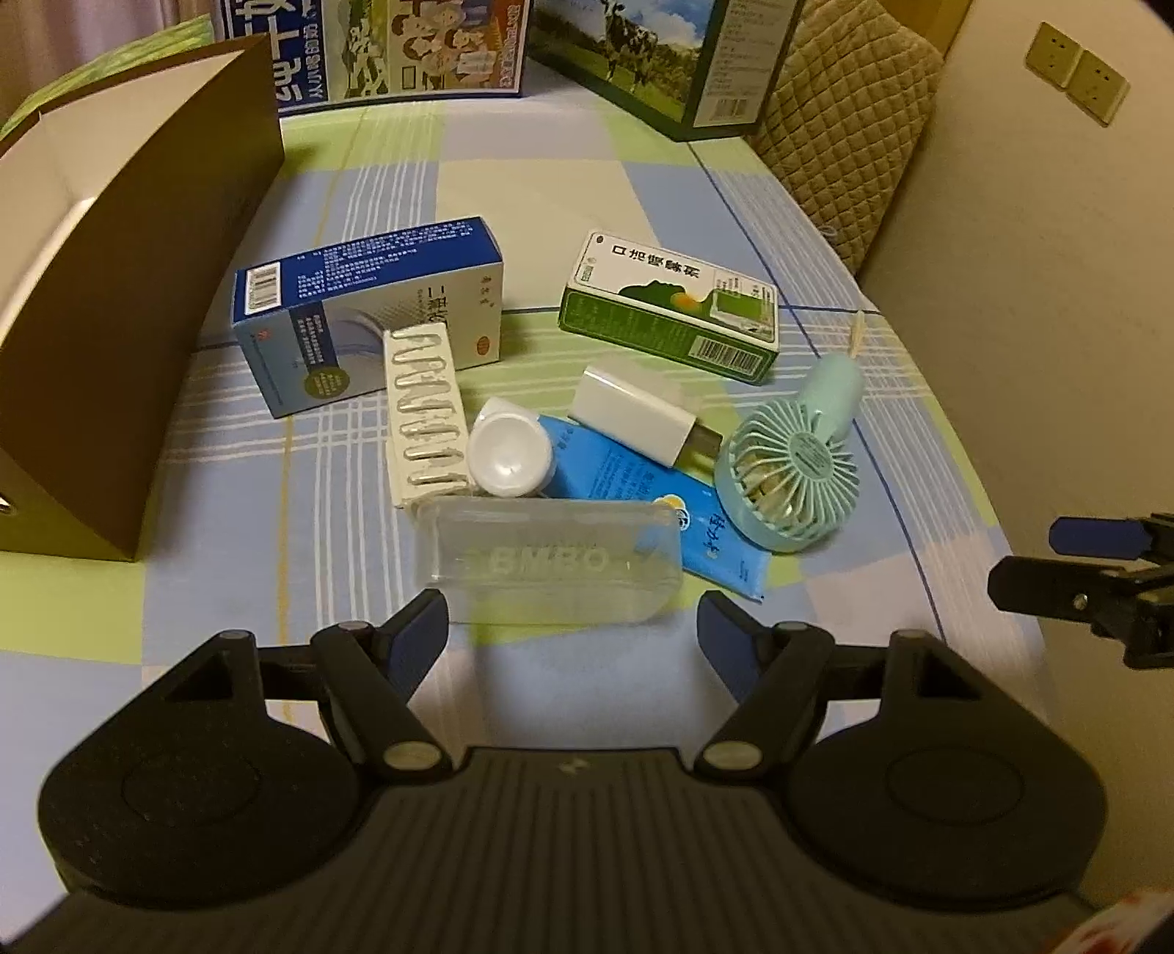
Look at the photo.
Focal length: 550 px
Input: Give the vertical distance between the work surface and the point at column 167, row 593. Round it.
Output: 0 centimeters.
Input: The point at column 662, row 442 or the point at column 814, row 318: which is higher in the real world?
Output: The point at column 662, row 442.
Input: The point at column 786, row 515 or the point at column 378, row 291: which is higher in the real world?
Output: The point at column 378, row 291.
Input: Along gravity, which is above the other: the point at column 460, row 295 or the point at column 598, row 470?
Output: The point at column 460, row 295.
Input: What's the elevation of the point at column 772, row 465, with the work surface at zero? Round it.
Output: 4 centimeters.
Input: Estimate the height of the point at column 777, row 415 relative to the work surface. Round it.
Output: 4 centimeters.
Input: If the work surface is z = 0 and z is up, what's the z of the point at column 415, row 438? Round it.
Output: 4 centimeters.
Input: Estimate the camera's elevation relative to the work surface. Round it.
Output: 21 centimeters.
